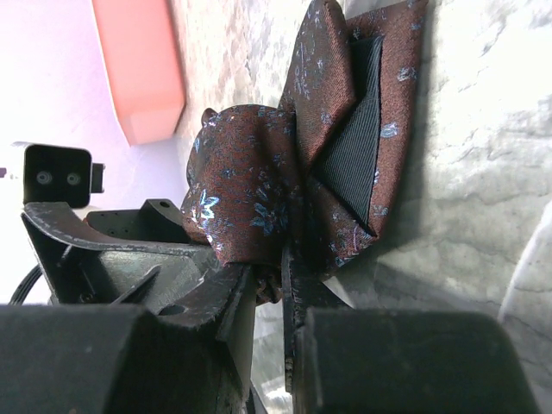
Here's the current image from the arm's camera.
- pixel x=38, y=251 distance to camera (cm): 17
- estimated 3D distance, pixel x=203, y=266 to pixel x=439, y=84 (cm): 11
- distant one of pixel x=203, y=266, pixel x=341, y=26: pixel x=203, y=266
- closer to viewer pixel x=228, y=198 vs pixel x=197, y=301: pixel x=197, y=301
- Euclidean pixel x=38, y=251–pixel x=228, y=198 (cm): 12
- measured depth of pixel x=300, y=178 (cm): 13
